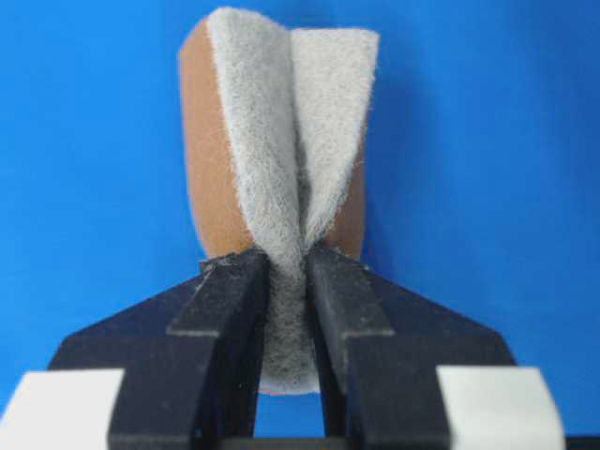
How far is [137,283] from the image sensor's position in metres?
0.185

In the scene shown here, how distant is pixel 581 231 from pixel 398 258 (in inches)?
2.41

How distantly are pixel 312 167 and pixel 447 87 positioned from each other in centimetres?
7.2

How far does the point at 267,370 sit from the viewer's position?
6.31 inches

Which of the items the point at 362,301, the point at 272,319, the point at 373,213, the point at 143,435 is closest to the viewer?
the point at 143,435

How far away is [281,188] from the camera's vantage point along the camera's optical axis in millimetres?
154

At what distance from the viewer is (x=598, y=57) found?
0.212 m

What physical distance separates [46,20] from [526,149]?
0.164 metres

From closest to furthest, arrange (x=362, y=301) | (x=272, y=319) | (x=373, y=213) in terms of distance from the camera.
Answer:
1. (x=362, y=301)
2. (x=272, y=319)
3. (x=373, y=213)

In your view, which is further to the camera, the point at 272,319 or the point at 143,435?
the point at 272,319

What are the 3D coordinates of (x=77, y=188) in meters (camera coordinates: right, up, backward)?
(-0.068, 0.014, -0.190)

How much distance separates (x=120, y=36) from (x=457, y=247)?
130 mm

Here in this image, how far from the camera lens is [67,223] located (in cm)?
18.8

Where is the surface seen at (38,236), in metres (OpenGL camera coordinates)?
(-0.079, -0.001, -0.188)

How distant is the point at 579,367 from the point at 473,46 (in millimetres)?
111

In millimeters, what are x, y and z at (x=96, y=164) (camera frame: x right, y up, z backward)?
(-63, 22, -191)

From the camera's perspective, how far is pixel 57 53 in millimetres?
197

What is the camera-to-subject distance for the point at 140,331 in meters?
0.087

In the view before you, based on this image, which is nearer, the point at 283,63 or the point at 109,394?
the point at 109,394

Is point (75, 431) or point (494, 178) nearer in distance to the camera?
point (75, 431)

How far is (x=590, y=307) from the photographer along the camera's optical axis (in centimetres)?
19.3

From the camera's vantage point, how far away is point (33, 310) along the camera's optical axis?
181mm

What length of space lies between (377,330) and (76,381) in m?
0.040
